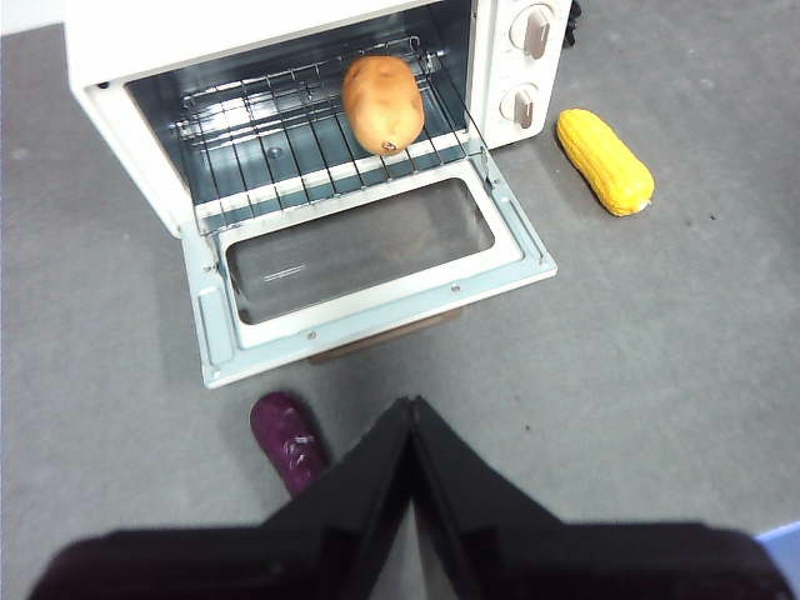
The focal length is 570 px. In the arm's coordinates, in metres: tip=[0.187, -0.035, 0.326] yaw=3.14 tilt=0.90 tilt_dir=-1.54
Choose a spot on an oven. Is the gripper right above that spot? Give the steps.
Oven: at (126, 51)
Going straight down, the gripper lands at: (436, 578)
Gap right in the image ≈ -0.185 m
Gap up in the image ≈ 0.288 m
Image right, in the arm's axes = (cos(yaw), sin(yaw)) = (cos(3.14), sin(3.14)) = (-1.000, 0.002)
Image up, in the arm's axes = (-sin(yaw), cos(yaw)) = (-0.002, -1.000)
Move = gap right × image right + gap up × image up = -0.185 × (-1.000, 0.002) + 0.288 × (-0.002, -1.000) = (0.184, -0.288) m
Goal = tip + move = (0.187, -0.035) + (0.184, -0.288) = (0.371, -0.323) m
Length of the move = √(0.184² + (-0.288)²) = 0.342 m
Lined up (within 0.02 m)? 0.342 ≥ 0.02, so no
